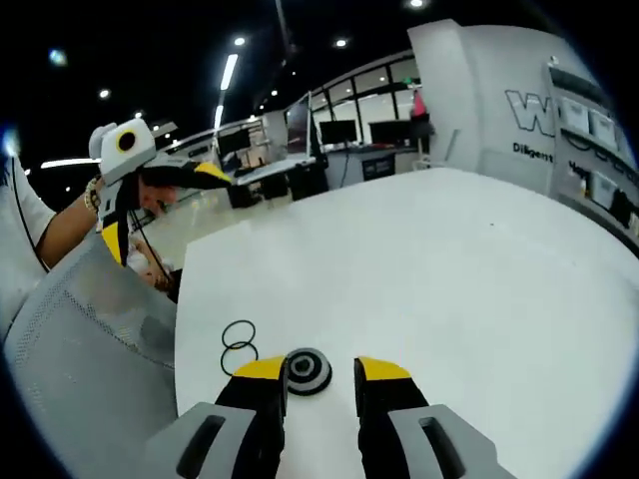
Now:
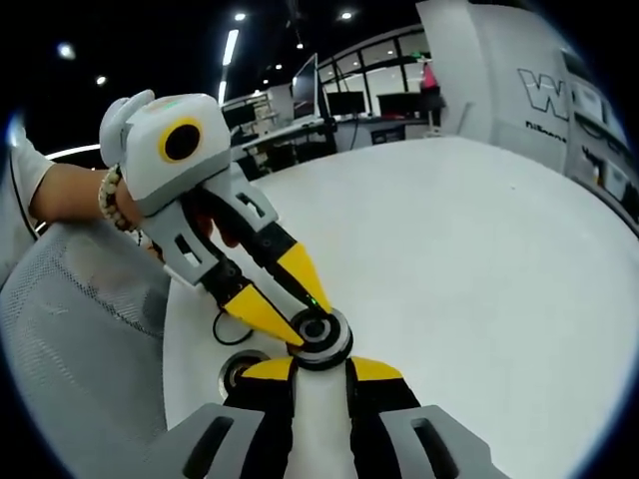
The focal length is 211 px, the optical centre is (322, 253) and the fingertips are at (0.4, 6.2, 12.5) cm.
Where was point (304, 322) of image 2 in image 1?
[294, 360]
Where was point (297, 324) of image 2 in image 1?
[289, 361]
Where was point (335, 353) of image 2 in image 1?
[318, 385]
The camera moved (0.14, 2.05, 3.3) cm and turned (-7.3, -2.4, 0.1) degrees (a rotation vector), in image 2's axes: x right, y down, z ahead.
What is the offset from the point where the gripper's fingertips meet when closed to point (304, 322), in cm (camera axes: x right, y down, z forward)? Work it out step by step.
Same point in image 1: (294, 360)
Lens distortion: small
Corrected for the turn = (294, 360) rotated by (7.3, 2.4, -0.1) degrees = (304, 328)
Shift in y = 328 - 322 = 6 px, too small to triangulate
Estimated depth ≈ 13.1 cm
Right of the camera ≈ -1.2 cm
Down from the camera ≈ 4.5 cm
From the fingertips = (right, down, depth) - fingertips = (-1.2, 4.5, 13.1) - (0.4, 6.2, 12.5) = (-1.6, -1.7, 0.6) cm
Would the fingertips close on that exact spot? maybe
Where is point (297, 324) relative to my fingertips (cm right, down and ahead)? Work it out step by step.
Same point in image 1: (289, 361)
Lens distortion: small
Corrected for the turn = (289, 361) rotated by (7.3, 2.4, -0.1) degrees = (300, 329)
Shift in y = 329 - 324 = 5 px, too small to triangulate
Estimated depth ≈ 13.1 cm
Right of the camera ≈ -1.6 cm
Down from the camera ≈ 4.6 cm
From the fingertips = (right, down, depth) - fingertips = (-1.6, 4.6, 13.1) - (0.4, 6.2, 12.5) = (-2.0, -1.6, 0.6) cm
Would the fingertips close on that exact spot? maybe
